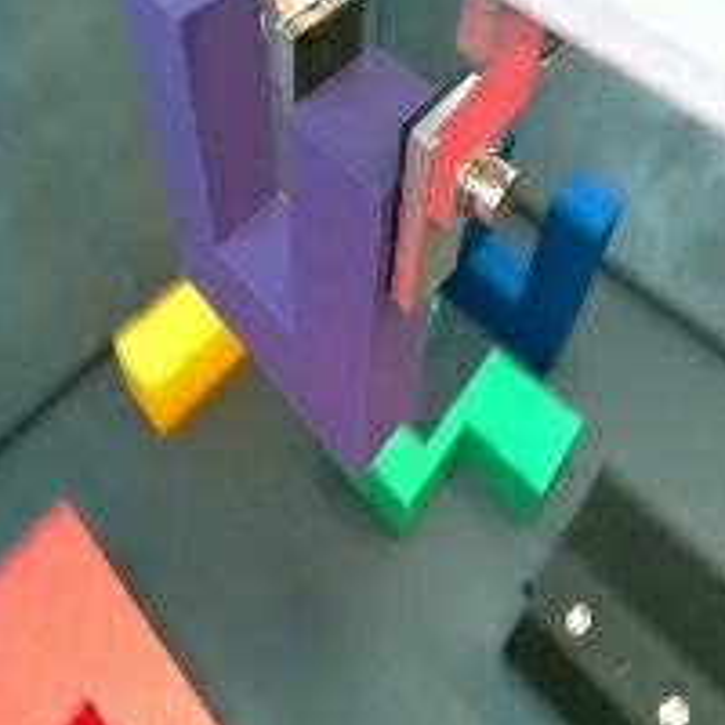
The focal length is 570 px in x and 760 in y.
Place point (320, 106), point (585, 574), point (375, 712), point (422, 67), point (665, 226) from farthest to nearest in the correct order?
point (422, 67) > point (665, 226) > point (585, 574) > point (375, 712) > point (320, 106)

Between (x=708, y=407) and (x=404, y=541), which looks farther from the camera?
(x=708, y=407)

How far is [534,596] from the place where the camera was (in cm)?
26.7

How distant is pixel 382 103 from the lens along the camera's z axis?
0.14 metres

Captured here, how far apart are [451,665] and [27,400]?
0.27m

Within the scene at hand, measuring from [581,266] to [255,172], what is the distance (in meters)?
0.20

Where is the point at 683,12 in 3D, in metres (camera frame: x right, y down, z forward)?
(0.034, -0.028, 0.061)

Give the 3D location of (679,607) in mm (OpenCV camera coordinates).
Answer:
(160, 93, 298)

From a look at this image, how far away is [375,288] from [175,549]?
21.9 cm

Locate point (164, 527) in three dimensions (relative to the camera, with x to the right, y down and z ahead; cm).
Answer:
(-11.2, 7.0, 31.8)

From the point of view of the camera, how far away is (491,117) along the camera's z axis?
11.7cm

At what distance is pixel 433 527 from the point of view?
1.084 ft

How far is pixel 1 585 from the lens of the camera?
0.24 meters

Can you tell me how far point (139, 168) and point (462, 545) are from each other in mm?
276

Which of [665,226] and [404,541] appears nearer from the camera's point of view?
[404,541]

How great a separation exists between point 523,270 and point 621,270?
0.10 m

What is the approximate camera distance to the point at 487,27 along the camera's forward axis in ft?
0.35

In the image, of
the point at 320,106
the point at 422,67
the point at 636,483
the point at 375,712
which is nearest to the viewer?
the point at 320,106

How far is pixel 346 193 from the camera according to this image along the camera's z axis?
0.13 meters

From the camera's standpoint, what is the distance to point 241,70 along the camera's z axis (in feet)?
0.59

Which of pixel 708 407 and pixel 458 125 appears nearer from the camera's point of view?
pixel 458 125

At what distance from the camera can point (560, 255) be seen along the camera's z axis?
32.6 cm

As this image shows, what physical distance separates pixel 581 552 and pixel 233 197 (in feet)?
0.78
